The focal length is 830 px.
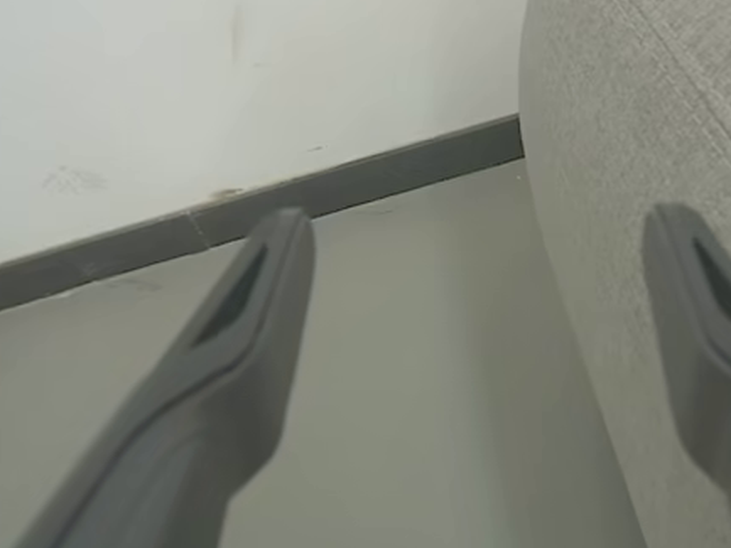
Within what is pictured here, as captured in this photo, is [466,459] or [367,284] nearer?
[466,459]

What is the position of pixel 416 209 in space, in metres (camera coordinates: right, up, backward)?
(0.047, 0.057, -0.737)

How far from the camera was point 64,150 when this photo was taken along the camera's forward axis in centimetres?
69.6

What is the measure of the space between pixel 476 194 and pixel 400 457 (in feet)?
0.857

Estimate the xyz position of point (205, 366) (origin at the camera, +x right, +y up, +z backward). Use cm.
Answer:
(-1.6, -0.9, -8.8)

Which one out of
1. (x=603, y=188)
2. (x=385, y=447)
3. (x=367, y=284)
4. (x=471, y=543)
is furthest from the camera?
(x=367, y=284)

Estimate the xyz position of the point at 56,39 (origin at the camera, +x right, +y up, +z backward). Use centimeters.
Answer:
(-22.2, 17.1, -62.8)

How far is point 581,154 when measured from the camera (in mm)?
294

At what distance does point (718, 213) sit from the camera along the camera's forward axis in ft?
0.666

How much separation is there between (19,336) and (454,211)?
0.399 m

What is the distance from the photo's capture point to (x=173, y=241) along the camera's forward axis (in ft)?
2.507

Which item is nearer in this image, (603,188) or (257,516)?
(603,188)

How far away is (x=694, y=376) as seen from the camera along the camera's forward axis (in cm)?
8.7

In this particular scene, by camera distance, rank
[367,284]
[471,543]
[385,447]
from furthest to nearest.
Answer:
[367,284] > [385,447] > [471,543]

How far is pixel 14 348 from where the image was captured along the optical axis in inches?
29.86

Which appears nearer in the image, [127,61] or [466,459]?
[466,459]

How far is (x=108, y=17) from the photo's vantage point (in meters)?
0.619

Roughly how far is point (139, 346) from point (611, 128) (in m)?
0.532

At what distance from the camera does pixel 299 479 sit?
1.909ft

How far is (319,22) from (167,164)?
0.179 metres

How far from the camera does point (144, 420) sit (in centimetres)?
8.2

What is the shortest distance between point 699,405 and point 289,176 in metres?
0.655

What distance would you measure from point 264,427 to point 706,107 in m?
0.170
